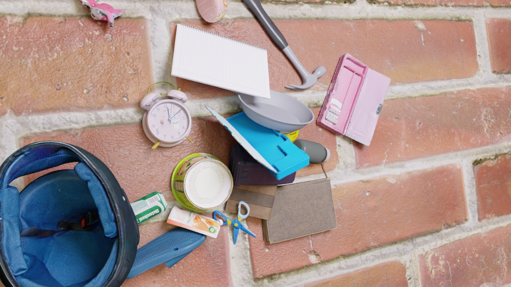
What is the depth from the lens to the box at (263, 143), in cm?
86.2
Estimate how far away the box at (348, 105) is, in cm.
108.5
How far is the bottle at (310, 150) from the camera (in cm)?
100.6
